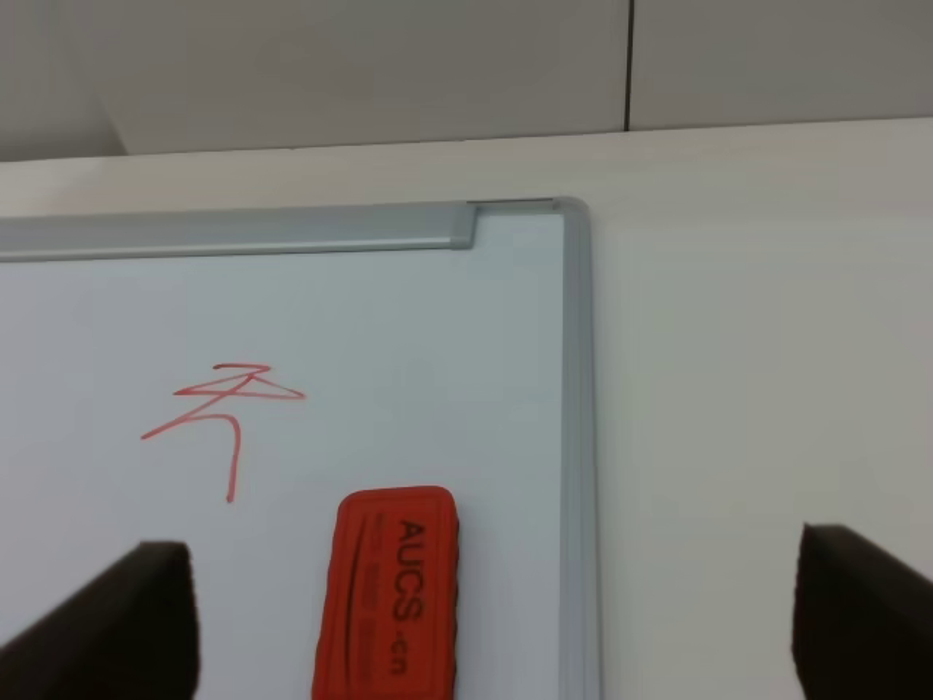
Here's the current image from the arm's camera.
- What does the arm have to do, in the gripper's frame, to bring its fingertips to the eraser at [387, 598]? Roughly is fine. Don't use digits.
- three centimetres to the left, eighteen centimetres down, twenty-two centimetres forward
